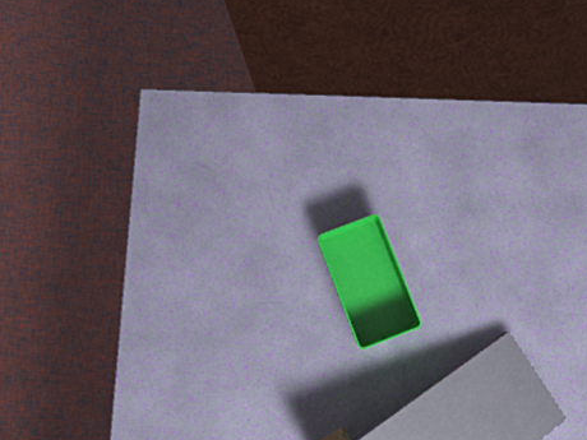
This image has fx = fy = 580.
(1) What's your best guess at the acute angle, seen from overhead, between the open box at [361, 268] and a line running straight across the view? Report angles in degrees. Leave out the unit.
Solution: 70
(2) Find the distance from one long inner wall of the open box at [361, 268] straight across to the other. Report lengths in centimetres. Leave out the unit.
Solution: 5.7
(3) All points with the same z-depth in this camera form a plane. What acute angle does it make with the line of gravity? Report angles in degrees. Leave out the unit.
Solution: 80
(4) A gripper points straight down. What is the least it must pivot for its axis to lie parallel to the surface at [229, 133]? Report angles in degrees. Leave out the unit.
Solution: 90
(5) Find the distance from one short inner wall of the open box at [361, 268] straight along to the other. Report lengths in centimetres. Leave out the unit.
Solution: 10.6
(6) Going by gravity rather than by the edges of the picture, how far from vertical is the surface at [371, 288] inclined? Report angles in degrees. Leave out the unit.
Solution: 90
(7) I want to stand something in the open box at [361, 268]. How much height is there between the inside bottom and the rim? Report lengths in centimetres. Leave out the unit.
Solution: 3.2
